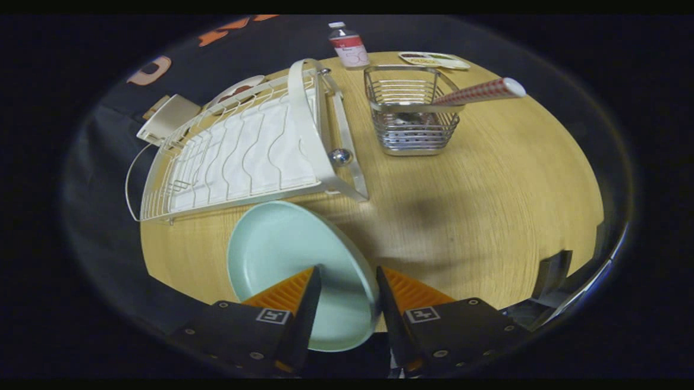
estimated depth of the surface at 418,243 (millimetres) = 184
can see the dish rack = true
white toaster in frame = false
range to the surface at 237,98 (millimetres) = 283
